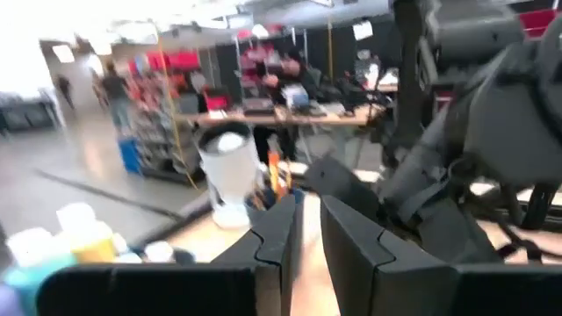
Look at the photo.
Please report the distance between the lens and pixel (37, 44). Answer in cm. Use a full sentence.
In camera coordinates, pixel (37, 44) has a depth of 457.9 centimeters.
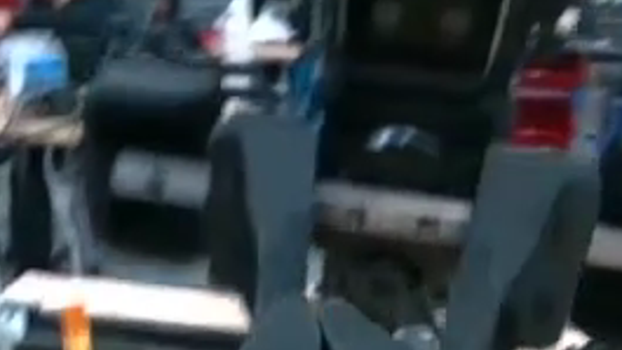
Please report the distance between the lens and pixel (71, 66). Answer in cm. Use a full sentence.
In camera coordinates, pixel (71, 66) has a depth of 232.2 centimeters.
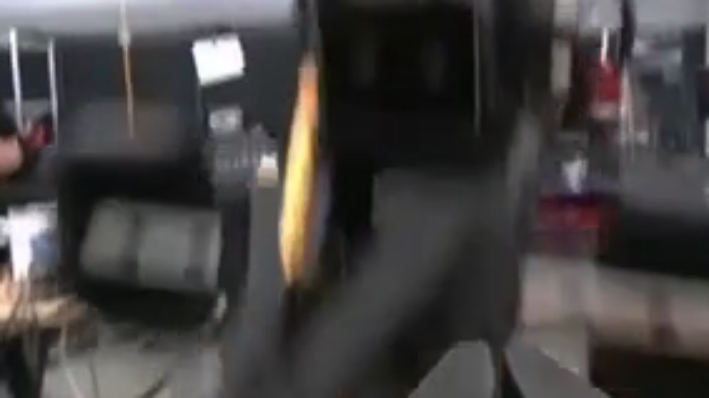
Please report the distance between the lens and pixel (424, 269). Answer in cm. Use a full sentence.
In camera coordinates, pixel (424, 269) has a depth of 17.4 centimeters.
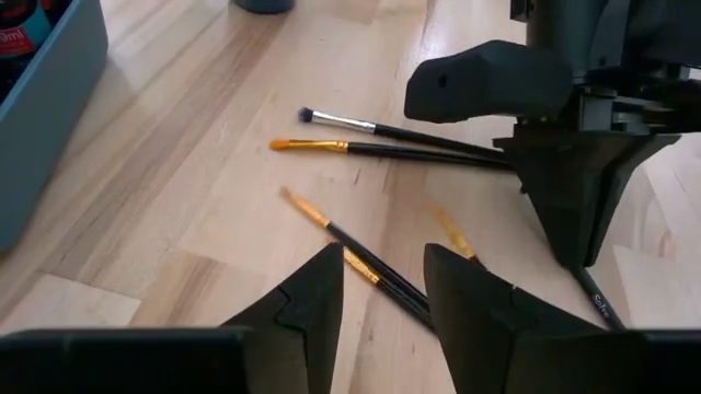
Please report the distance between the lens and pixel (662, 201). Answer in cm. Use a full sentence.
In camera coordinates, pixel (662, 201) has a depth of 24.3 centimeters.
